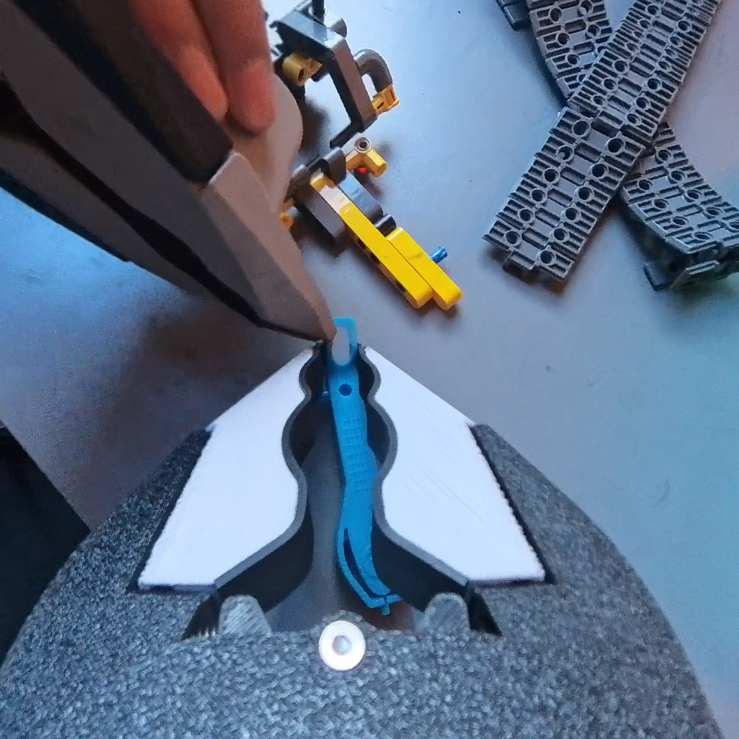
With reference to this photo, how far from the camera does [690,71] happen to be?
21.8cm

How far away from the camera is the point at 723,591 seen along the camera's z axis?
149 millimetres

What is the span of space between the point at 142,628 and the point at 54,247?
0.553 ft

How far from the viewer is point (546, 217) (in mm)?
178

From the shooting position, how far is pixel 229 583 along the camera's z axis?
0.195 ft

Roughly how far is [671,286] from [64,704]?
0.220 metres

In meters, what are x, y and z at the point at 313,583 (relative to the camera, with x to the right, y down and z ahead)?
(-0.021, 0.076, 0.135)

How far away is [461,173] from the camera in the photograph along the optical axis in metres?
0.188

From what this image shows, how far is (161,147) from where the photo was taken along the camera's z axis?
0.079 metres

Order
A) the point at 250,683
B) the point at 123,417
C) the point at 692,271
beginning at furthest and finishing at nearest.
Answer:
1. the point at 692,271
2. the point at 123,417
3. the point at 250,683

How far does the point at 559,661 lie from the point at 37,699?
0.222ft

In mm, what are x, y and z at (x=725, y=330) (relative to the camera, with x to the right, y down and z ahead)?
(149, -15, 179)

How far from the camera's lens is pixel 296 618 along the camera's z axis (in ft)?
0.429

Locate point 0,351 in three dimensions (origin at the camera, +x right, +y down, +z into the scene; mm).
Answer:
(-143, -7, 144)

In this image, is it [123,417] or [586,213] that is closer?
[123,417]

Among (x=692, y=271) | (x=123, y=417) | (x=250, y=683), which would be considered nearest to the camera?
(x=250, y=683)

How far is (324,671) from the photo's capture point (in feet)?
0.154

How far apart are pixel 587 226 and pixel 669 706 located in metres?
0.172

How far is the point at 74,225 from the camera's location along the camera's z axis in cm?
12.1

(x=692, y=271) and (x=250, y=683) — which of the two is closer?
(x=250, y=683)

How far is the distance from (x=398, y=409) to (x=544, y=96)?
0.189m

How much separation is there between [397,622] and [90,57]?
0.166 m
